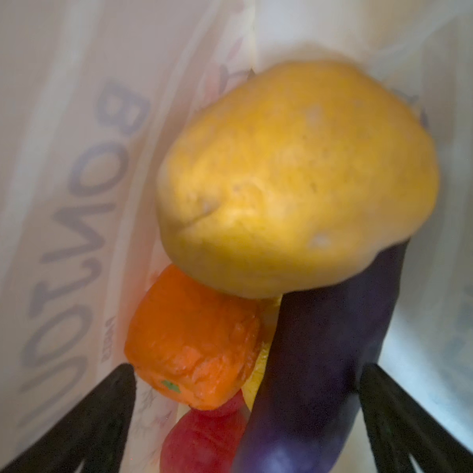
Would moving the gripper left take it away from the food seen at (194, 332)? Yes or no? No
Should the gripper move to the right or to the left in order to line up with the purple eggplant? Right
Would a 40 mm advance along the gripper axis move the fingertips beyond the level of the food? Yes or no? Yes
